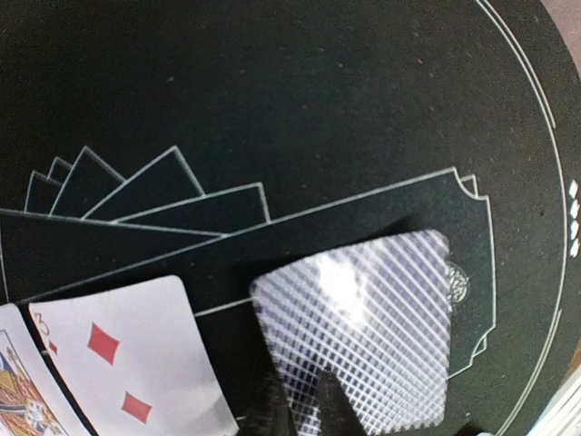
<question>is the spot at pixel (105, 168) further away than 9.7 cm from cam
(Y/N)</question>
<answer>N</answer>
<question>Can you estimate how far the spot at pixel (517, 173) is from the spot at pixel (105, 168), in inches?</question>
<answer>5.8 in</answer>
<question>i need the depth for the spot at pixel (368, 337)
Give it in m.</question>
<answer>0.087 m</answer>
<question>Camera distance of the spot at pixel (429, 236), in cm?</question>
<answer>9.0 cm</answer>
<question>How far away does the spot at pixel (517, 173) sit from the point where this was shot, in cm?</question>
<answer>10.1 cm</answer>
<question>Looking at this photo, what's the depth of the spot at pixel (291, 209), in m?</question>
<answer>0.086 m</answer>
